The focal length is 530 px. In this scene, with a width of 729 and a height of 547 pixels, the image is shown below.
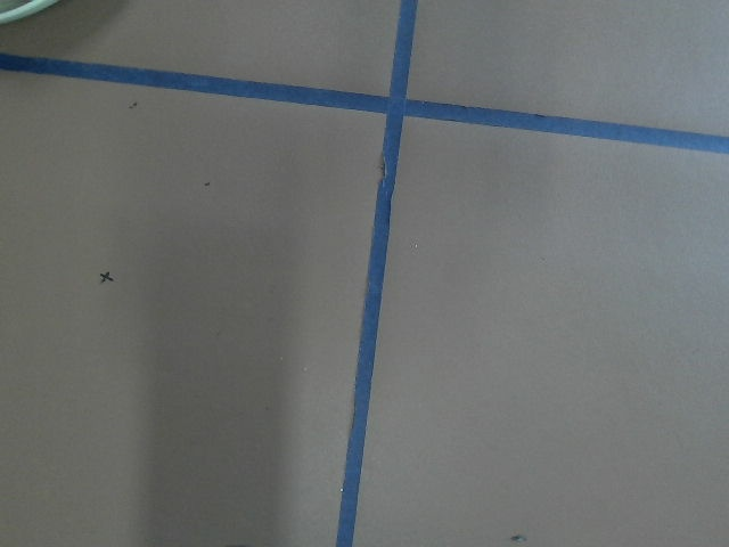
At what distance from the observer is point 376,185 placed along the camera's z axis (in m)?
0.326

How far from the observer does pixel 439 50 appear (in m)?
0.322

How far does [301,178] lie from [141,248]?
10.8cm

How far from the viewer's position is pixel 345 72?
1.057 ft

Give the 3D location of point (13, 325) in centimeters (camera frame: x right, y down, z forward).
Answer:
(-22.0, 3.3, 32.8)

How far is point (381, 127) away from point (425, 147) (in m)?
0.030

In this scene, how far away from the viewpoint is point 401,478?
13.15 inches

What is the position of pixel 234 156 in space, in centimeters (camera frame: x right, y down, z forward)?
(-8.1, -7.1, 32.4)

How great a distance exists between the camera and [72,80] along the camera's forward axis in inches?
12.64

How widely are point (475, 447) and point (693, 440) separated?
139 mm

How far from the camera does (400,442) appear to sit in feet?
1.093

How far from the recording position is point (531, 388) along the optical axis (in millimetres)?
332

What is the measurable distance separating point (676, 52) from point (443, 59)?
14.3 centimetres

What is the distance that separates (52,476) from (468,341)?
0.276 metres

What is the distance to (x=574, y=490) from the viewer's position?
33.5 centimetres

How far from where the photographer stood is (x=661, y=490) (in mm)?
336

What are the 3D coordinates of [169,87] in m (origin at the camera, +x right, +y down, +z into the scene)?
(-0.120, -0.113, 0.322)

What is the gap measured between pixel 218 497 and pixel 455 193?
243 millimetres
